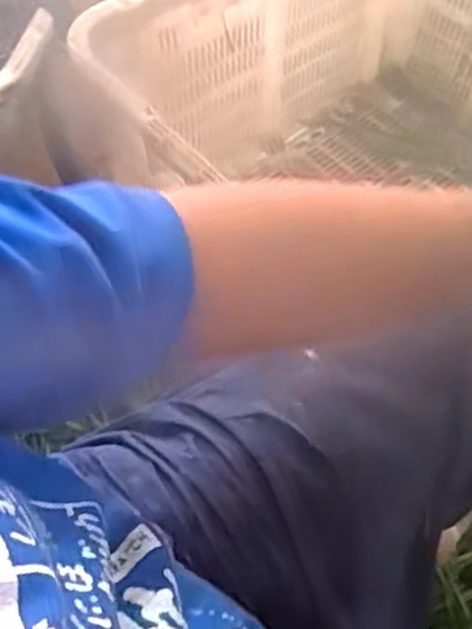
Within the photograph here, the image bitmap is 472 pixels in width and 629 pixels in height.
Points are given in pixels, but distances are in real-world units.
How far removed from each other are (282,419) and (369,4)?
0.878m

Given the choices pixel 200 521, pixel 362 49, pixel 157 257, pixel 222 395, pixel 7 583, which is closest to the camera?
pixel 7 583

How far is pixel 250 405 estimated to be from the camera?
1.582 ft

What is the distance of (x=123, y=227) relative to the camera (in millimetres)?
315

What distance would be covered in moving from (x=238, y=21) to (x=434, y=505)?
2.294 feet

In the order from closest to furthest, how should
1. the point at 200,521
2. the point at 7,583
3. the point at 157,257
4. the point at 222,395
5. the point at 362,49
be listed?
1. the point at 7,583
2. the point at 157,257
3. the point at 200,521
4. the point at 222,395
5. the point at 362,49

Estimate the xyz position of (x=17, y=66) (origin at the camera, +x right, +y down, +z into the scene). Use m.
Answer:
(-0.222, -0.252, 0.768)

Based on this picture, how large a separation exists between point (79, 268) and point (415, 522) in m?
0.284

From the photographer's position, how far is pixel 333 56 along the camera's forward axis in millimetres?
1189

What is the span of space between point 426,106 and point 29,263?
1142 mm

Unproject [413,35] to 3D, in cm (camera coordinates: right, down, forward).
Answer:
(30.2, -47.6, 127.0)

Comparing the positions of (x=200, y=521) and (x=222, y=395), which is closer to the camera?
(x=200, y=521)

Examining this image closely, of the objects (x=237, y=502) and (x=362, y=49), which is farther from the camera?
(x=362, y=49)

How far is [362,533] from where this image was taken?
0.458 meters

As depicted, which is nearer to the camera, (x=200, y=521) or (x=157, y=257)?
(x=157, y=257)

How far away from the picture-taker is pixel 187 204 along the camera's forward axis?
354mm

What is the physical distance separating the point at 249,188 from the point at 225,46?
0.703m

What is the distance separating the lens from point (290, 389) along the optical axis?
481mm

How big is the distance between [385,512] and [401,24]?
1.033 meters

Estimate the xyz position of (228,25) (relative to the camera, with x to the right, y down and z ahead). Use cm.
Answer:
(-1.0, -37.2, 96.4)

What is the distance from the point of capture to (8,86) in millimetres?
759

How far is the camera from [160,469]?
47.4cm

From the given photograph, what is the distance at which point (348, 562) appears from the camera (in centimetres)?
45.5
